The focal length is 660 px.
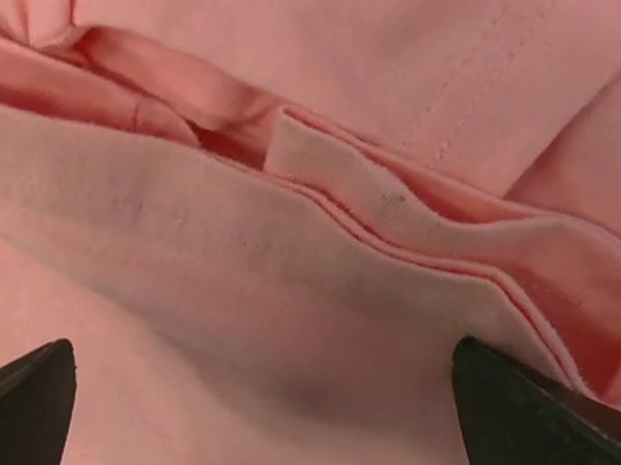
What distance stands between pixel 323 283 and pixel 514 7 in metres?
0.07

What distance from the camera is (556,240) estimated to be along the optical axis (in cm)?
12.8

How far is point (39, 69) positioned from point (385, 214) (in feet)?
0.27

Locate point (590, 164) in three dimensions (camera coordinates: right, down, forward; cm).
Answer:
(5.2, -1.3, 12.8)

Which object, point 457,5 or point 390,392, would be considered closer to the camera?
point 457,5

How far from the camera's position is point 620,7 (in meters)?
0.12

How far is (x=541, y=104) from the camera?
0.419ft

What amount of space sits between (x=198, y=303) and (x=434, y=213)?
5.7cm

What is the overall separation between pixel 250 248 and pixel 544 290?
0.06 meters

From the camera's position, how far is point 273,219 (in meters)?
0.14

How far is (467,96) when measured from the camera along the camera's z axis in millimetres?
129

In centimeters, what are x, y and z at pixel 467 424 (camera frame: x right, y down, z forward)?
(3.3, 4.1, 13.9)

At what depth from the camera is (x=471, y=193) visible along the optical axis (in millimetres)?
129

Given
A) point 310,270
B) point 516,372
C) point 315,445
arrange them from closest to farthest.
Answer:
point 516,372
point 310,270
point 315,445

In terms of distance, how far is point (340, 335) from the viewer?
14.5cm

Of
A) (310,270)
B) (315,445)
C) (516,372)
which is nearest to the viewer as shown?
(516,372)

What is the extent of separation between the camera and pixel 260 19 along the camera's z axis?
0.432 feet

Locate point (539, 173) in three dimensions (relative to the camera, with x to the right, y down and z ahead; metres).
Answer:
(0.043, -0.011, 0.129)

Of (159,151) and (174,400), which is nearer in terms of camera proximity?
(159,151)

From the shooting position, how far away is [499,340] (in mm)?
132

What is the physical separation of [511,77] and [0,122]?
0.10m

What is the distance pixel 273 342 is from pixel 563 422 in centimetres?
6.9
